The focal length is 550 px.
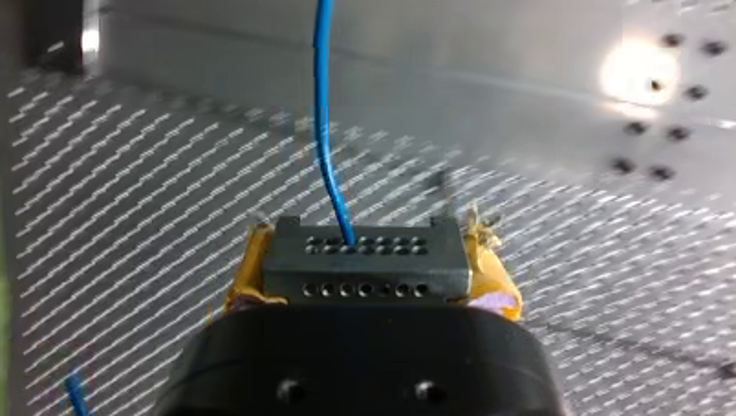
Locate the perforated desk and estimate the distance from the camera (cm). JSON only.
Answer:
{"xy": [143, 200], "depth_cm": 45.8}

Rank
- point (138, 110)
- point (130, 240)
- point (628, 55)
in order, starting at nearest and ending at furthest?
point (628, 55), point (138, 110), point (130, 240)

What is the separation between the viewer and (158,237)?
469 mm

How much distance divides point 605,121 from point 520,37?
90 mm

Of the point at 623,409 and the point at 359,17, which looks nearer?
the point at 359,17

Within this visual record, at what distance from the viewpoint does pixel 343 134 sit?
427 millimetres

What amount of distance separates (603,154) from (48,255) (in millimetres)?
471

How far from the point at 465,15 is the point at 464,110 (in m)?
0.067

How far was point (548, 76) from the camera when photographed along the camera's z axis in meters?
0.401

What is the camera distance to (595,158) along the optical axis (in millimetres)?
419

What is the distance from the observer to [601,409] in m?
0.496

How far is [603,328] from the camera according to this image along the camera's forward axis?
0.469 meters

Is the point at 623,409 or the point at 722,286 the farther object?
the point at 623,409

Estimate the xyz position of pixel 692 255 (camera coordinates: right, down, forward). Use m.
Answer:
(0.259, 0.038, 0.440)

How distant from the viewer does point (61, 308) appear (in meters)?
0.501

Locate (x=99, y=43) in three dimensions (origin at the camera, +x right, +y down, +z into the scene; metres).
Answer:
(-0.202, -0.124, 0.416)

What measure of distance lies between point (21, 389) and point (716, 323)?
64.3 centimetres

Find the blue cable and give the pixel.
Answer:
[323, 127]

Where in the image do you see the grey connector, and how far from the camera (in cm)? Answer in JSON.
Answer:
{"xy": [367, 262], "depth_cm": 11.3}

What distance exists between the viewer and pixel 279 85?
417 mm
